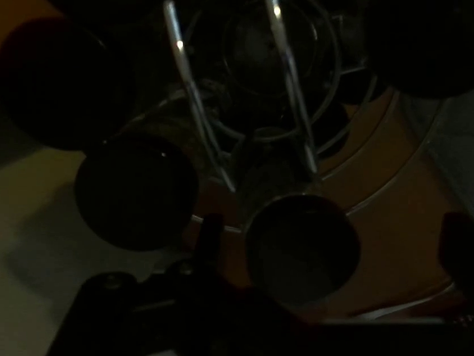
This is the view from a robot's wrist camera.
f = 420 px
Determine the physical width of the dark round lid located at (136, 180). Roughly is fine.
4 cm.
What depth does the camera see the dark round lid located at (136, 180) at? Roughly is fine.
15 cm.
